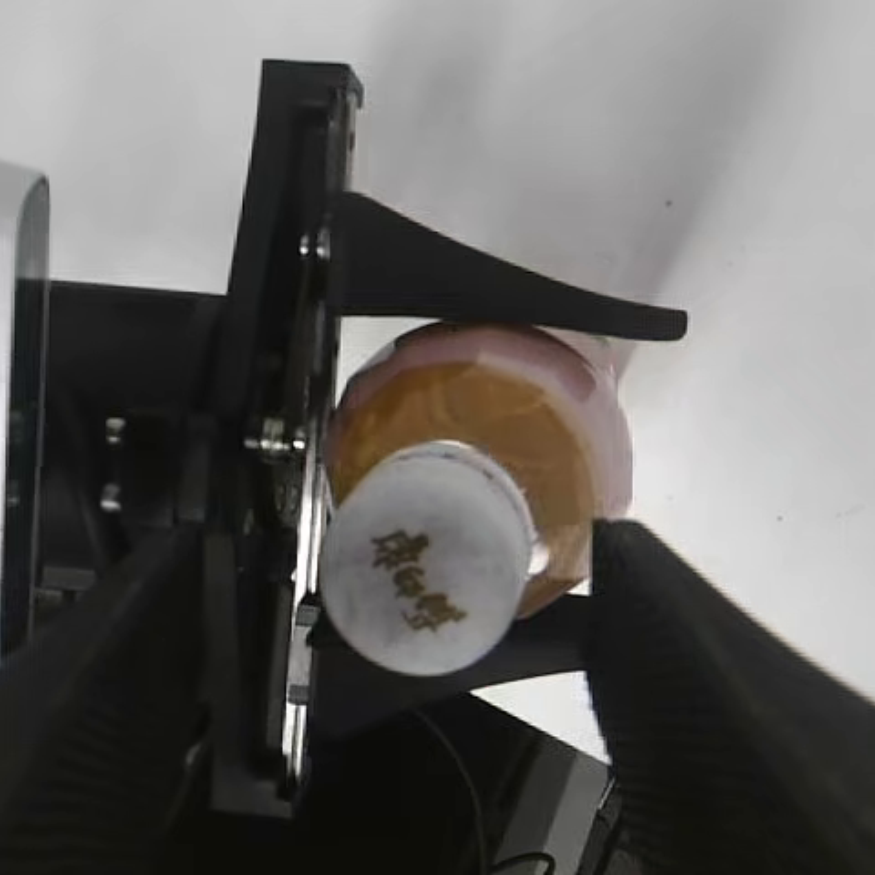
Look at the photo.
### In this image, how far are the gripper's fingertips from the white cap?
0.6 centimeters

